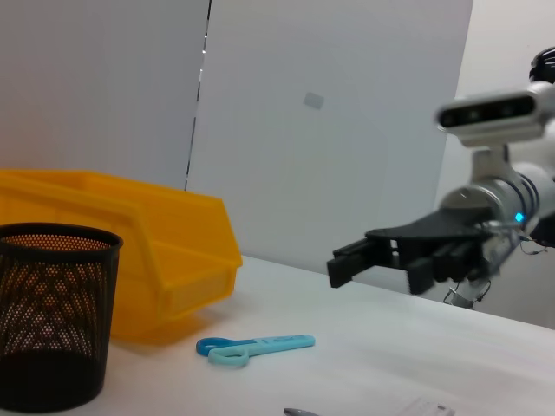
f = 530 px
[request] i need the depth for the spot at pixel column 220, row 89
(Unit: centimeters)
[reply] The depth is 86.3cm.
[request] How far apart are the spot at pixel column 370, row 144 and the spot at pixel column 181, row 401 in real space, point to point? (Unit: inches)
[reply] Straight line: 21.0in.
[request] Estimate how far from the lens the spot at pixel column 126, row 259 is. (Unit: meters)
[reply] Looks like 0.437m.
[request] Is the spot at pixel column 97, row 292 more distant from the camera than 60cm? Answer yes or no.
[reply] No
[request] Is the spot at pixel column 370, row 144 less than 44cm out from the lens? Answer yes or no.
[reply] No
